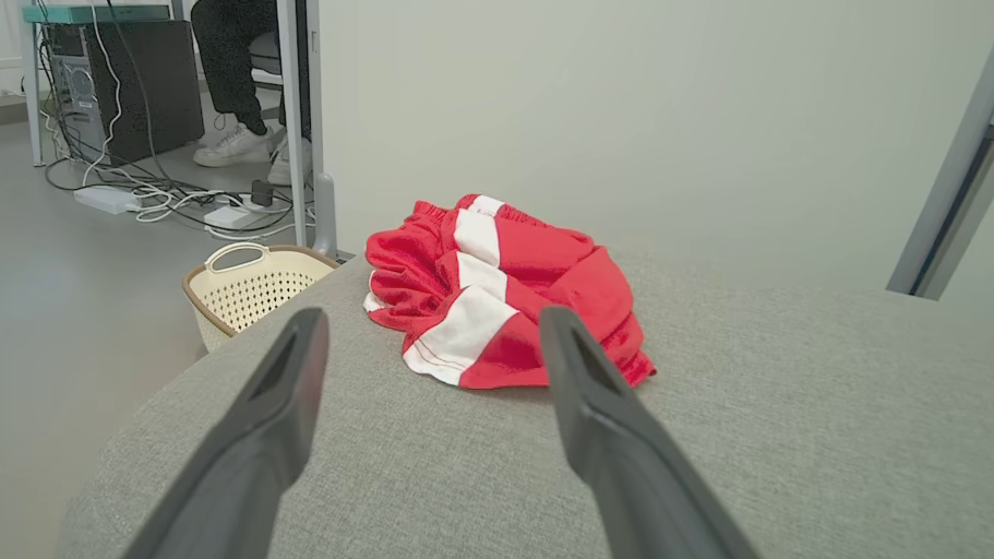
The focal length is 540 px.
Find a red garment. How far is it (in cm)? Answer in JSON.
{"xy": [477, 264], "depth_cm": 36.1}
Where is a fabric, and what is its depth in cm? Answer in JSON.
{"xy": [913, 453], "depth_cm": 26.4}
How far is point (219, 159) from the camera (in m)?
1.944
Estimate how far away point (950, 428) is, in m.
0.280
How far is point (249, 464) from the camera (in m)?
0.070
